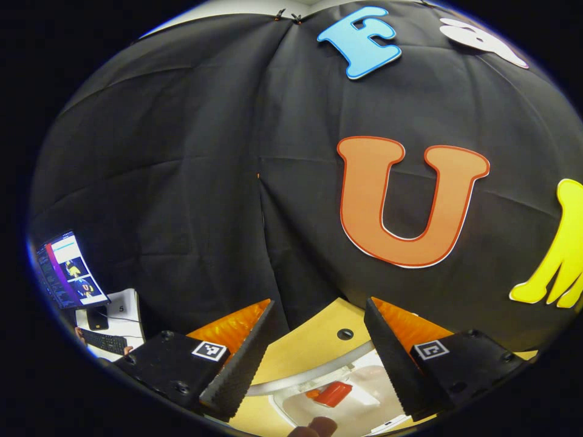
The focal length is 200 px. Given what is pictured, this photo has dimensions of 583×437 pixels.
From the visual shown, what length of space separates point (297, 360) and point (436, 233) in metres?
0.53

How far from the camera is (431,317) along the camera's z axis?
31.3 cm

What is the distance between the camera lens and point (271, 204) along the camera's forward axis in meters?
0.62

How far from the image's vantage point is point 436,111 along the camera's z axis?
22.4cm

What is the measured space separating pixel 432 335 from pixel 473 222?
28.6 centimetres

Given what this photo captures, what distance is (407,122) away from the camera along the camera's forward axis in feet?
0.91

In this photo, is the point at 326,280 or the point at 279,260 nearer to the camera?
the point at 326,280

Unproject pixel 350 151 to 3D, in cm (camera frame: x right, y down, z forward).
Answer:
(12.2, -16.7, 38.6)

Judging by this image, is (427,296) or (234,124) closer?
(427,296)

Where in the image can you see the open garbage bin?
[302, 381]

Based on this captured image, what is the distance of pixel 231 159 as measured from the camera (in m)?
0.57

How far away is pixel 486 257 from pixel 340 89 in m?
0.52

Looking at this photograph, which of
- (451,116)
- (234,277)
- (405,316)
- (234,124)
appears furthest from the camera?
(234,277)

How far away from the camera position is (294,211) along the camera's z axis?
554 millimetres

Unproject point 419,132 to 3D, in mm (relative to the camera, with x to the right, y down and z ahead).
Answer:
(223, -183, 265)

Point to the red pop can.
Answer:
(333,393)

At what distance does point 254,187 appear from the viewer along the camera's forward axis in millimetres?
625

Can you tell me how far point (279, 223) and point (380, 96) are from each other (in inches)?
19.57

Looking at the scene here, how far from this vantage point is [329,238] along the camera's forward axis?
484mm
